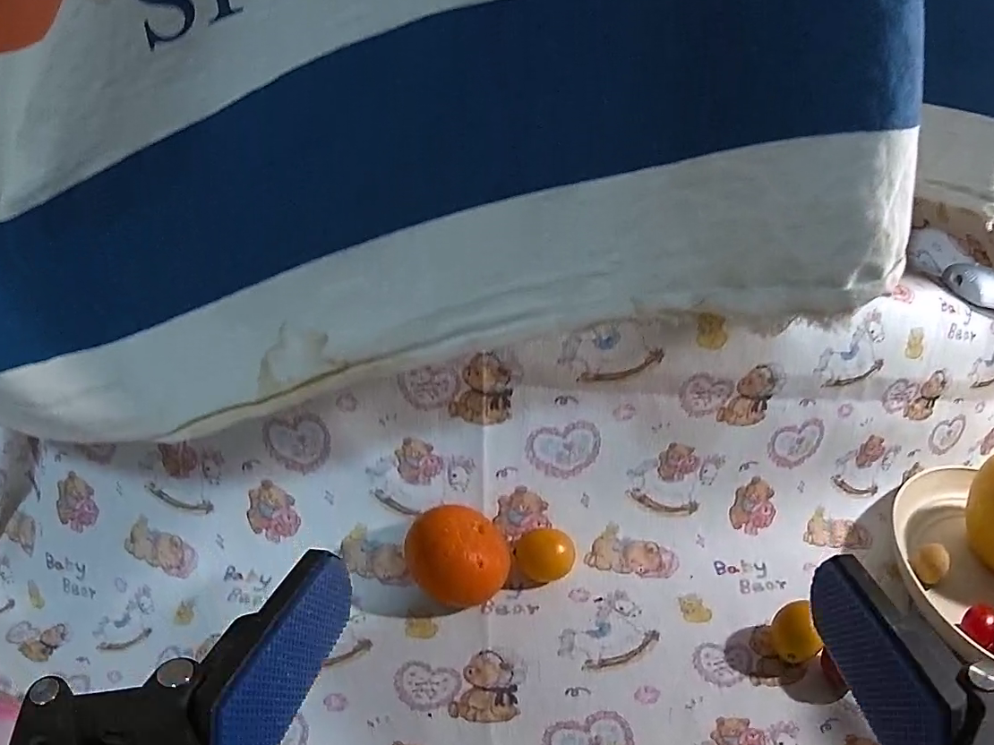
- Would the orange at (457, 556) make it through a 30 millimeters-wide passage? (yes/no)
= No.
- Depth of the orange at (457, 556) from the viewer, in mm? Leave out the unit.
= 231
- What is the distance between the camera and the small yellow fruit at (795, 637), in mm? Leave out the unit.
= 217
